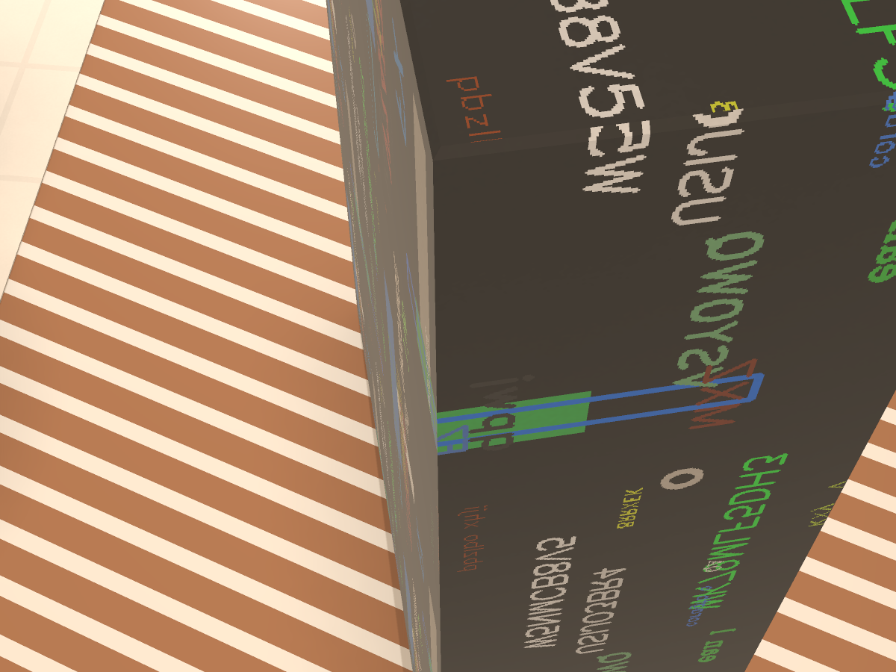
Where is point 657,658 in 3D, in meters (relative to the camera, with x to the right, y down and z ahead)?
(0.036, 0.055, 0.229)

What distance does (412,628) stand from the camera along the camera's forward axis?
32.8cm

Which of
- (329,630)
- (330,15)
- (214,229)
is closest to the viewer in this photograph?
(330,15)

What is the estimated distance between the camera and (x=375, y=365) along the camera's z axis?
1.091 feet

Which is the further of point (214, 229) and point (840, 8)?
point (214, 229)

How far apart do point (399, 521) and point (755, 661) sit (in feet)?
0.418

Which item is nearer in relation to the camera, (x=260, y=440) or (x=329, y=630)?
(x=329, y=630)

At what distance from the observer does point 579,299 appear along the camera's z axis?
13.3cm

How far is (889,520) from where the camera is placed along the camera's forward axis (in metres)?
0.404

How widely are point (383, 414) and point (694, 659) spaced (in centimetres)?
11.6

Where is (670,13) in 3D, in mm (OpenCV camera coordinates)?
(20, -29, 121)

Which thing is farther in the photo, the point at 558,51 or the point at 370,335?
the point at 370,335

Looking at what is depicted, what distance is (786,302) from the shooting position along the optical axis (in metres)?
0.140

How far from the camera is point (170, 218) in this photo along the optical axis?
46.7 cm

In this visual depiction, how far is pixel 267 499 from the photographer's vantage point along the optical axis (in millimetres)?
408

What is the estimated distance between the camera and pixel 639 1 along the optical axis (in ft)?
0.400

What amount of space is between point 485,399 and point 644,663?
101 millimetres

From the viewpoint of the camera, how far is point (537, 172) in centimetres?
11.6

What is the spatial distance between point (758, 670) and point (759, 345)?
0.837 ft

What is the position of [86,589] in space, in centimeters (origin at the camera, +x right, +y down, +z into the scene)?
(-10.5, 7.4, 39.2)

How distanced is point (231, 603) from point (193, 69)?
0.215 m

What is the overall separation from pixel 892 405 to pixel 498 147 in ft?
1.126

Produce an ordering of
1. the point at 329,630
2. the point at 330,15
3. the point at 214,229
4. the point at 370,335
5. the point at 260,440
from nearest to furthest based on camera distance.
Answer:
the point at 330,15 → the point at 370,335 → the point at 329,630 → the point at 260,440 → the point at 214,229
